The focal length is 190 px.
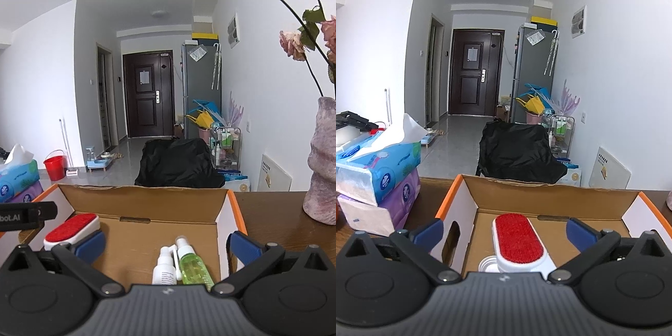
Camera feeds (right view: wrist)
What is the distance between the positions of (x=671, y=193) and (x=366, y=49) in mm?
3211

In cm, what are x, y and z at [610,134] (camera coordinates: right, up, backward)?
(74.0, 23.7, -119.0)

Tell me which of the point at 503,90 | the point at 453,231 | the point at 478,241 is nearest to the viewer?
the point at 453,231

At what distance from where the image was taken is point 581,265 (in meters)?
0.064

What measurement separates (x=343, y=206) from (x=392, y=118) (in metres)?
2.531

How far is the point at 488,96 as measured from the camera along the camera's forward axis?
4354 millimetres

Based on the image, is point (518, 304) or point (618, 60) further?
point (618, 60)

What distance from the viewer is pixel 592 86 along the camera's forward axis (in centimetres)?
143.7

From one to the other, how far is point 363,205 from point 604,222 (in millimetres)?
408

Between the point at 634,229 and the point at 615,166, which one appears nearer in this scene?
the point at 634,229

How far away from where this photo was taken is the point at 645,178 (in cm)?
81.9

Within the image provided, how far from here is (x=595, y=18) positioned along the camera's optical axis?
3.961ft

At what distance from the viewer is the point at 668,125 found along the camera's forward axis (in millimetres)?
647

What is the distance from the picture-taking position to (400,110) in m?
2.243

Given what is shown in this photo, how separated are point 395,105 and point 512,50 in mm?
2971

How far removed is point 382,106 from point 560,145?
2.335m

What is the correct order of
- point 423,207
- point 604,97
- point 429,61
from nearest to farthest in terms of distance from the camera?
point 423,207
point 604,97
point 429,61

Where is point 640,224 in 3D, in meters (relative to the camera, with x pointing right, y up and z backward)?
(0.243, -0.100, -0.271)

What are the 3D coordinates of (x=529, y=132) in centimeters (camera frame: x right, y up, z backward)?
(19.0, 25.9, -139.7)

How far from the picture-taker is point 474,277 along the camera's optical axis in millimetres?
57

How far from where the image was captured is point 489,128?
1.328 meters

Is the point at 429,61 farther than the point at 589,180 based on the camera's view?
Yes

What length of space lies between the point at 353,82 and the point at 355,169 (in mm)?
2906
